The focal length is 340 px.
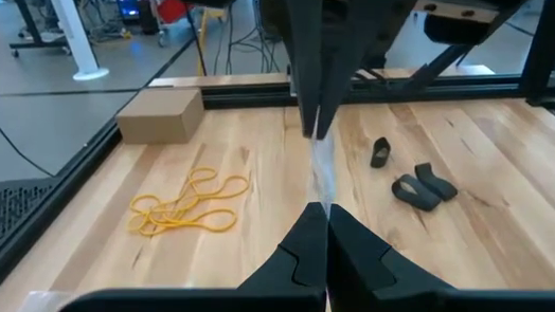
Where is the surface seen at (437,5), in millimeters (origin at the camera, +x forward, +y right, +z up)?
(173, 83, 78)

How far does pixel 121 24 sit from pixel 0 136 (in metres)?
2.361

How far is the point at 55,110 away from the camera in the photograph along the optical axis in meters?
2.651

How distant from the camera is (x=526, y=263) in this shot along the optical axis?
12.26 inches

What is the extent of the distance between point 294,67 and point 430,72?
0.528 m

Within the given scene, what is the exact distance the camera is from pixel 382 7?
0.509ft

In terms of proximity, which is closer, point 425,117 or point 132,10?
point 425,117

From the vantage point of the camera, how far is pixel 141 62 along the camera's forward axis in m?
3.503

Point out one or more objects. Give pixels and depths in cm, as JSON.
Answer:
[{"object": "small cardboard box", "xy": [159, 112], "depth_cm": 53.5}]

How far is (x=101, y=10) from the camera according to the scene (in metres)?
4.149

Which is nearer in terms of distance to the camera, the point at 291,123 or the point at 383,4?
the point at 383,4

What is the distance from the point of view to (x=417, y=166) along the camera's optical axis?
1.393ft

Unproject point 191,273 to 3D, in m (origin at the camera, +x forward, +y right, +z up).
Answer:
(0.335, -0.084, -0.114)

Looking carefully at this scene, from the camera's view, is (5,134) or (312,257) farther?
(5,134)

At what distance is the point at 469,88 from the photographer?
629 millimetres

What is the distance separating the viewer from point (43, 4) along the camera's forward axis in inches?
145.23

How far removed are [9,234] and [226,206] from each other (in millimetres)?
231

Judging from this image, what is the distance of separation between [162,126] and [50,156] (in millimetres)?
1929
